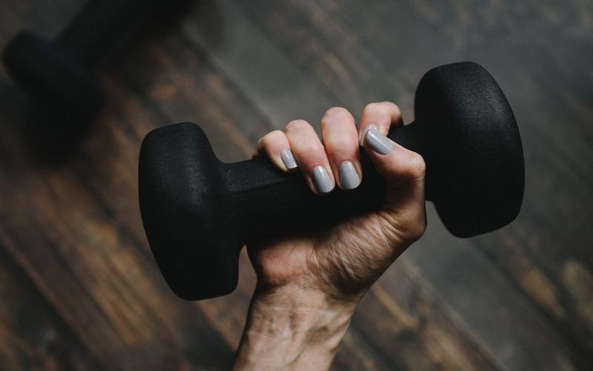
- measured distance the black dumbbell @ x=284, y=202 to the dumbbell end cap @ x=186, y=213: 2.2 inches
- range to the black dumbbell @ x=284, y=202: 14.6 inches
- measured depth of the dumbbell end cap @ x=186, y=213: 13.5 inches
